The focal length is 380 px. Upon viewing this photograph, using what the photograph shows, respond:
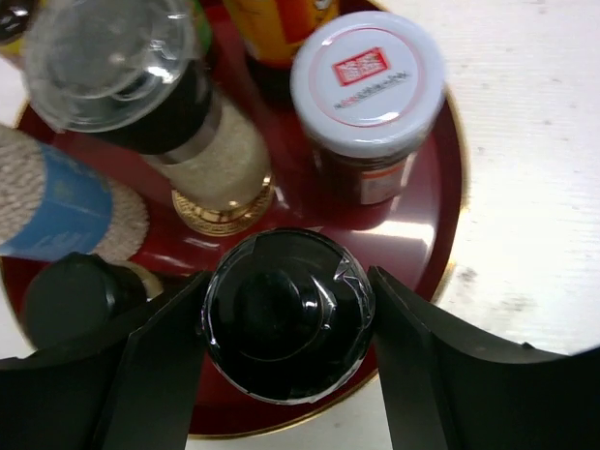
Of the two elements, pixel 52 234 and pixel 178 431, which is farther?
pixel 52 234

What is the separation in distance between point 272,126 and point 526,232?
17.4 cm

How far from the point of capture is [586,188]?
0.737 ft

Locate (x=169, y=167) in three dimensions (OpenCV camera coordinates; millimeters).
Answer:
(-62, -27, 183)

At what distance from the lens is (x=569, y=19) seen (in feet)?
0.808

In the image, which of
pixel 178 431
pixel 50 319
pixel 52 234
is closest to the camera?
pixel 178 431

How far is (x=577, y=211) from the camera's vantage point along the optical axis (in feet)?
0.732

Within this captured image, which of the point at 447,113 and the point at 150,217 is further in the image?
the point at 150,217

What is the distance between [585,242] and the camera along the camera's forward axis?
0.719 feet

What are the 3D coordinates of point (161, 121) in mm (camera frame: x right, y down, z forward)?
(-50, -37, 137)

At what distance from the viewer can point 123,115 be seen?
12.6cm

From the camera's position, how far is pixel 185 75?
0.130 m

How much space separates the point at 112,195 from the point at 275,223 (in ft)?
0.322

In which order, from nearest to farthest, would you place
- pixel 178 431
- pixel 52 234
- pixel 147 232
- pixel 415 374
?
pixel 415 374, pixel 178 431, pixel 52 234, pixel 147 232

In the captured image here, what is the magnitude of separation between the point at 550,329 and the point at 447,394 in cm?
19.0

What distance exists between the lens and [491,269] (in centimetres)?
22.4

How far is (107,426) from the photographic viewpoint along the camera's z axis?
0.228 ft

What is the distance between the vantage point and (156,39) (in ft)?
0.414

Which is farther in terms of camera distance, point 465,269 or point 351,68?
point 465,269

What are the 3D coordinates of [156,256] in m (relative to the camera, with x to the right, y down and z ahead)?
(-0.096, 0.021, 0.255)

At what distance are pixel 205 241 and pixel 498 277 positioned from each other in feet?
0.602

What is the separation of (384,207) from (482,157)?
7.0cm

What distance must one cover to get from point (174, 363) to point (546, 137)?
24.6cm
